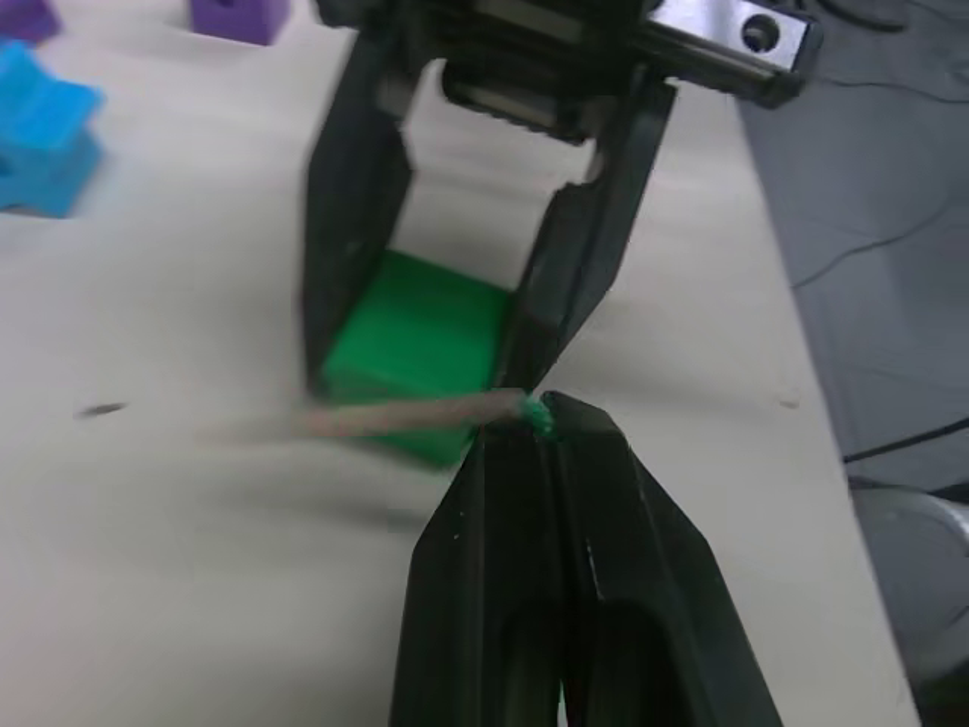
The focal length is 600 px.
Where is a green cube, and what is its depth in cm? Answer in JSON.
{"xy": [418, 340], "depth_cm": 11.1}
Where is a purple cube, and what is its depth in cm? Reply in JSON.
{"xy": [250, 21], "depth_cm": 21.4}
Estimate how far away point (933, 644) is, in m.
0.235
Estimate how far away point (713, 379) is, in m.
0.152
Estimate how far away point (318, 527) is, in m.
0.113
